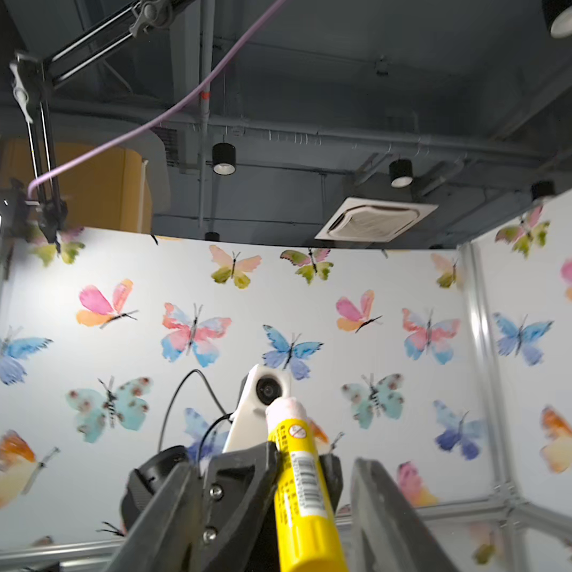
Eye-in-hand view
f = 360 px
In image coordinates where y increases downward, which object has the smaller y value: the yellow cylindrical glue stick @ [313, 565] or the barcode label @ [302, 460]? the barcode label
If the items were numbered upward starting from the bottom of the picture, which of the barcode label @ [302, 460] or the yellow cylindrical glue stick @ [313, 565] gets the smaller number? the yellow cylindrical glue stick
